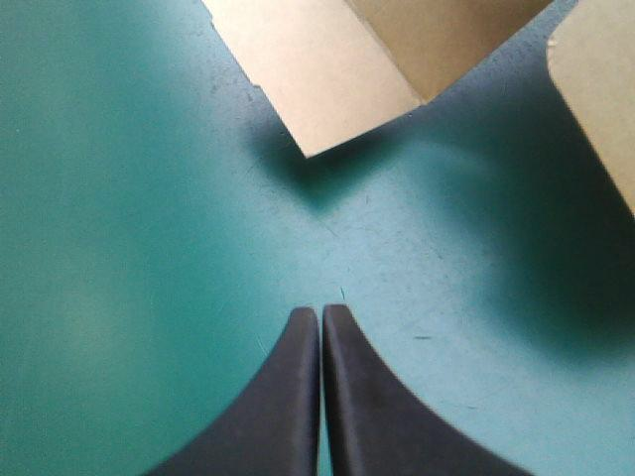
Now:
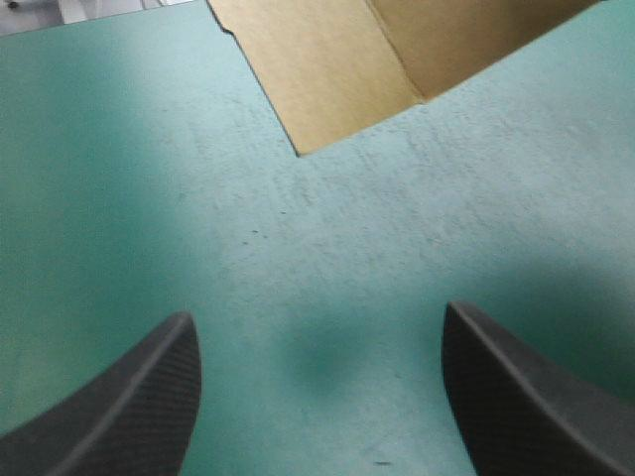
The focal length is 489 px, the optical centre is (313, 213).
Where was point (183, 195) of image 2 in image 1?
[215, 87]
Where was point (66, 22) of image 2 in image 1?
out of view
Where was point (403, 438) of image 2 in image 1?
[453, 319]
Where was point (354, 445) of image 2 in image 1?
[401, 326]
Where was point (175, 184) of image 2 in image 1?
[206, 77]
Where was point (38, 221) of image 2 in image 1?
[70, 117]
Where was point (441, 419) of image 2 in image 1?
[493, 302]
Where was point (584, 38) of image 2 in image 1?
out of view
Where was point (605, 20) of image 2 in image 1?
out of view
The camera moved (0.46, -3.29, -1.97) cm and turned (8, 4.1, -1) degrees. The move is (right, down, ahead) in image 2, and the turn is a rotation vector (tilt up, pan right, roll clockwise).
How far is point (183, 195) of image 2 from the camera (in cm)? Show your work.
Same point in image 1: (215, 87)
Lens distortion: small
With the camera's turn undone = (215, 87) rotated by (-8, -4.1, 1) degrees = (183, 154)
Parallax in y = 154 - 195 = -41 px
Pixels from centre = 154 - 213 = -59 px
Depth = (focal length · move down - pixels from centre · move ahead) / parallax = (489 · (-3.29) - (-59) · (-1.97)) / (-41) = (-1608.81 - 116.23) / (-41) = -1725.04 / (-41) = 42.1 cm
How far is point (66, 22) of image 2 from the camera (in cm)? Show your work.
Same point in image 1: out of view, so can't triangulate
Estimated depth ≈ 69.0 cm
